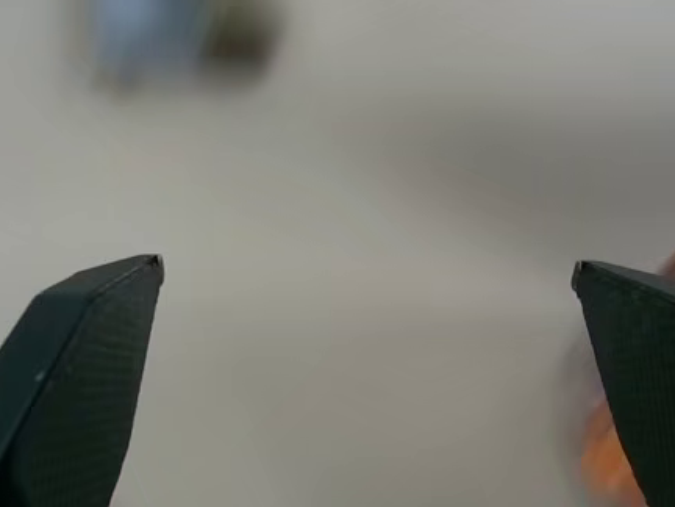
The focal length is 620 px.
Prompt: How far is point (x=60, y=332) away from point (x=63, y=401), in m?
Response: Approx. 0.007 meters

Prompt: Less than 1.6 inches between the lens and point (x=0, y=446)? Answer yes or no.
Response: No

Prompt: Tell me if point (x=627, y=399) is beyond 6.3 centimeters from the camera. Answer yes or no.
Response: Yes

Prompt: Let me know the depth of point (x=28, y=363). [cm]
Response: Approx. 6.3 centimeters

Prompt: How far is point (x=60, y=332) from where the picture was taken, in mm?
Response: Approx. 67 millimeters

